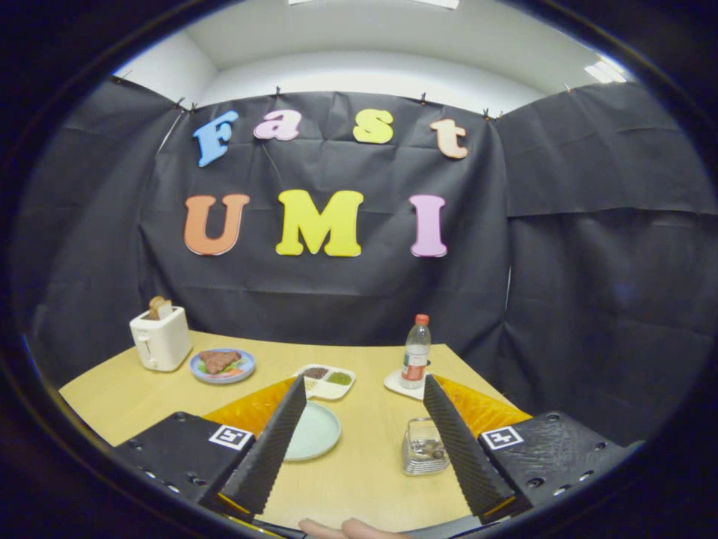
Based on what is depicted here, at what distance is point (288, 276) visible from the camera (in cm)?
96.3

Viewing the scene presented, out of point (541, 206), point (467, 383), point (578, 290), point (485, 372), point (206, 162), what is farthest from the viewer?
point (485, 372)

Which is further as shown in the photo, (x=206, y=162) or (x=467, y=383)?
(x=206, y=162)

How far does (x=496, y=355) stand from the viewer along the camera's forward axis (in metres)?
0.991

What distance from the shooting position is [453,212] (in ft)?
3.293

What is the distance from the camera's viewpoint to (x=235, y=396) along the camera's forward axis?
0.443 m

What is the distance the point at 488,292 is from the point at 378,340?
1.851ft

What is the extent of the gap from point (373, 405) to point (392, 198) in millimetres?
907

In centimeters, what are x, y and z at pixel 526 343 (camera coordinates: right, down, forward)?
(72.9, 37.4, 82.1)

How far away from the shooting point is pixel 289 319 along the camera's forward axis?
37.84 inches

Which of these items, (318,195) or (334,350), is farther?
(318,195)

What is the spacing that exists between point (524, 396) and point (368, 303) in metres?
0.905

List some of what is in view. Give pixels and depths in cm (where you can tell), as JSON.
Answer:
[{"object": "wire cutlery holder", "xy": [423, 447]}, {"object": "pale green plate", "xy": [318, 434], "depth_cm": 34.8}, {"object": "white toaster", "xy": [161, 341]}, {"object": "bottle", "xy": [417, 352], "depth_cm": 53.2}, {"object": "white divided dish", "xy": [329, 379], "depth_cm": 57.7}]

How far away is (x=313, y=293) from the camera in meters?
0.975

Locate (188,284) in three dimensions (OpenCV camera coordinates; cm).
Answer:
(-76.1, 7.2, 86.7)

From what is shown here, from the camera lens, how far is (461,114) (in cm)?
102.0

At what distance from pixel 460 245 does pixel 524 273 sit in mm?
340

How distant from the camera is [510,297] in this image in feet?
3.156
